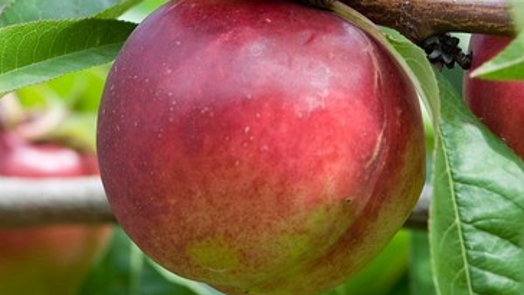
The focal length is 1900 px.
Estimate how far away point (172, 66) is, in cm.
39.7
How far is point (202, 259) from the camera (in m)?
0.395
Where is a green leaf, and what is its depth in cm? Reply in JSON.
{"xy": [478, 226], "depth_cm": 40.6}
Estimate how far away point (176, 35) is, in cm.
40.2
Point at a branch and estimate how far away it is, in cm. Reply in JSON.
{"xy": [439, 12], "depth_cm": 41.8}
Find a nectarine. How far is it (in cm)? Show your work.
Location: (259, 144)
Edge pixels: (104, 92), (415, 199)
Span in the image = √((415 − 104)² + (199 − 92)²) = 329 px
Physical span ≈ 6.8 cm
Depth = focal length × physical span / span in the image = 1900 × 6.8 / 329 = 39.3 cm
